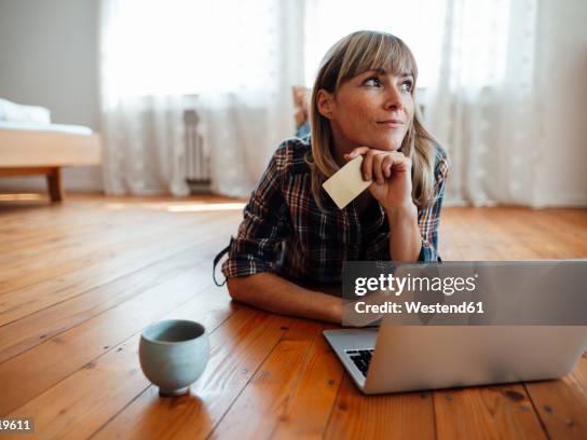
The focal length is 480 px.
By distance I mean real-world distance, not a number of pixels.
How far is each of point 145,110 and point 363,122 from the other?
9.62 feet

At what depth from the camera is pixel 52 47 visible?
3662 mm

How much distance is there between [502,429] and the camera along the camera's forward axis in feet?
1.92

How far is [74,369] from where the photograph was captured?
2.42 feet

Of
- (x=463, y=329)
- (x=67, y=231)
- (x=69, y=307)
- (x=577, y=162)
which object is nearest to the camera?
(x=463, y=329)

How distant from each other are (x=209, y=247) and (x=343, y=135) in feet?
2.95

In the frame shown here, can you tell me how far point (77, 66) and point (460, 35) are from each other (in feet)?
9.06

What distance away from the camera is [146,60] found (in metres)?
3.38

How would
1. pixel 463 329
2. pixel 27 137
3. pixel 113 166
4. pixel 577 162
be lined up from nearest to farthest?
1. pixel 463 329
2. pixel 27 137
3. pixel 577 162
4. pixel 113 166

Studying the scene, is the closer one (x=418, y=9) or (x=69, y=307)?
(x=69, y=307)

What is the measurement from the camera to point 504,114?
2.88 meters

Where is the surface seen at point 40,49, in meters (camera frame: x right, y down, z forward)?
(-1.97, -1.33, 3.69)

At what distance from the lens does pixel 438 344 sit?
0.60 meters

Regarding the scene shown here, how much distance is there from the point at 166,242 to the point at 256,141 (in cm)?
164

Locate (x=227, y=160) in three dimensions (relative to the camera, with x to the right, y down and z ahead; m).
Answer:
(-0.46, -0.42, 3.34)

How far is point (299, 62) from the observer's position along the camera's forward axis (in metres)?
3.13

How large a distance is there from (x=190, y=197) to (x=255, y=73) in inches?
37.6

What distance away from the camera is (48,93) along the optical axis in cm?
373

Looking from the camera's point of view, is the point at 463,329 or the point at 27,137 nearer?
the point at 463,329

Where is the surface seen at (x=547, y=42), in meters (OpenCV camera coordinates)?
(1.45, -1.02, 2.78)

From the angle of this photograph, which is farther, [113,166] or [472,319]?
[113,166]

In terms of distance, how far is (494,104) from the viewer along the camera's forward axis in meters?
2.91

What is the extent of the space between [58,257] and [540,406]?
140cm
